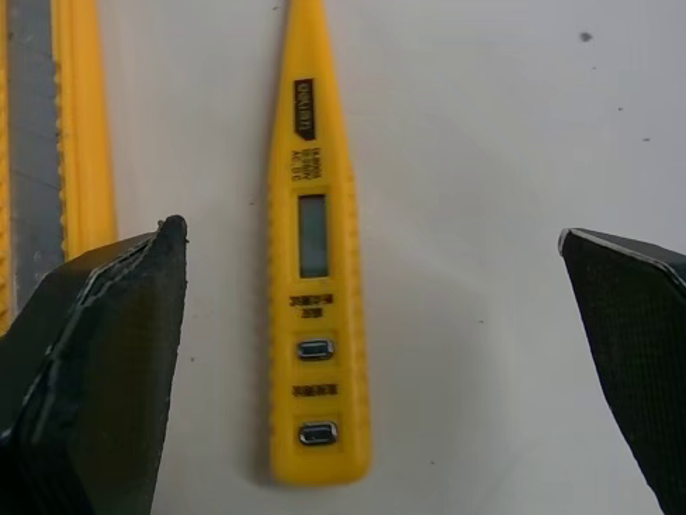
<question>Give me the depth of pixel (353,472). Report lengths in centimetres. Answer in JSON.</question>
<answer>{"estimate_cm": 10.3}</answer>
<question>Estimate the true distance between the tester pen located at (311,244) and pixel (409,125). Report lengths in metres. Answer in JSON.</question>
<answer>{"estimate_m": 0.038}</answer>
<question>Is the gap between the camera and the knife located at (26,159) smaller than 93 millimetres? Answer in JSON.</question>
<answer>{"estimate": false}</answer>
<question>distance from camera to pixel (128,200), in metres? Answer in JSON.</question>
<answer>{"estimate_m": 0.122}</answer>
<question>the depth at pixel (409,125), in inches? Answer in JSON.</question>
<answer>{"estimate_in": 4.9}</answer>
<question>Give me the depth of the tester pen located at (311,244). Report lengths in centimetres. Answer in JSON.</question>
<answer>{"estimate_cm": 11.2}</answer>
